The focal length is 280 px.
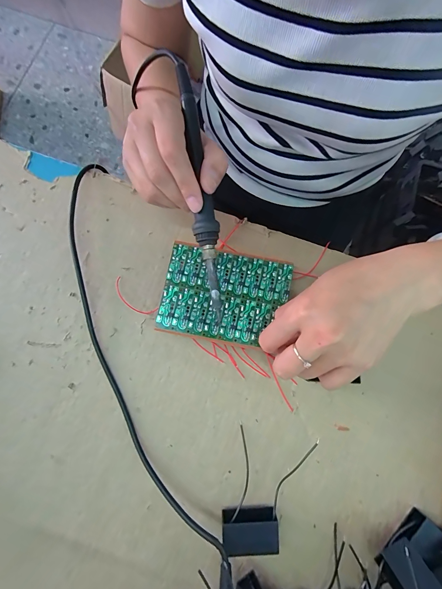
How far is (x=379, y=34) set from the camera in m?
0.18

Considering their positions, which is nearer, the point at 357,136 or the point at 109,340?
the point at 357,136

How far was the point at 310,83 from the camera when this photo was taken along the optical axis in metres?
0.22

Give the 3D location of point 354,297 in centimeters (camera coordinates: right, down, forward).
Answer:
(9.4, 0.2, 19.4)

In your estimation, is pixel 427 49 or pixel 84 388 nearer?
pixel 427 49

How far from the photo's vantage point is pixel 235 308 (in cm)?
28.2

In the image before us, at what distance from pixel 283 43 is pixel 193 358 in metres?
0.27

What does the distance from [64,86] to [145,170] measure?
4.774 feet

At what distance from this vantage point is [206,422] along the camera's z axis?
271mm

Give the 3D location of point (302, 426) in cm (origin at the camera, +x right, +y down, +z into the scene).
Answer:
(8.0, 13.0, 27.1)

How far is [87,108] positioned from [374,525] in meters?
1.56

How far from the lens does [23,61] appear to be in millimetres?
1239

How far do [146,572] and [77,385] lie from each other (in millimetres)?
177

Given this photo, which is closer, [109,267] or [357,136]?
[357,136]

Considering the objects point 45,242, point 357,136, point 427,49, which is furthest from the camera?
point 45,242

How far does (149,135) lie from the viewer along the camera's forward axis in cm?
21.5

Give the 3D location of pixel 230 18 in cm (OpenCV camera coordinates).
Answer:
(0.7, -21.0, 21.0)

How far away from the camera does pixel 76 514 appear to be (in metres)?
0.25

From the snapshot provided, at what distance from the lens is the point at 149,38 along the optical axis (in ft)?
1.08

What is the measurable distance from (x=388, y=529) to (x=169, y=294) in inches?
11.95

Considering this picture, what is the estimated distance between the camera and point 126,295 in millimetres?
290

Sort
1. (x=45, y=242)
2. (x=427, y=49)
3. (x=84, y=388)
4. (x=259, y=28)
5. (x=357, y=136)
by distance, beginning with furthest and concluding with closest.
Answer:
(x=45, y=242) → (x=84, y=388) → (x=357, y=136) → (x=259, y=28) → (x=427, y=49)

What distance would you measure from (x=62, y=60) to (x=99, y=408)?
64.14 inches
